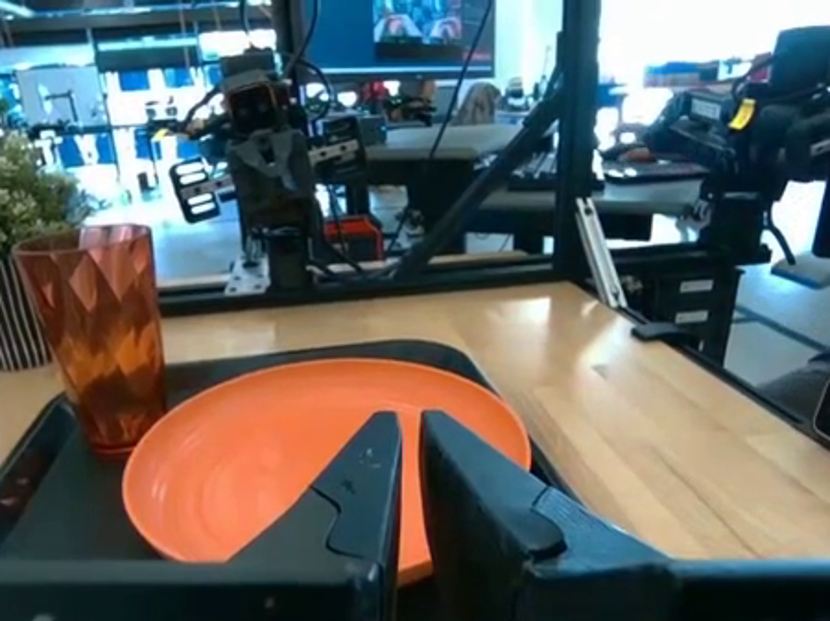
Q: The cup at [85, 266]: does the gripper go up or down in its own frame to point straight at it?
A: Down
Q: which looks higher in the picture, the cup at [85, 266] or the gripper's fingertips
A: The cup at [85, 266]
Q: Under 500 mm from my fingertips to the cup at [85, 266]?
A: Yes
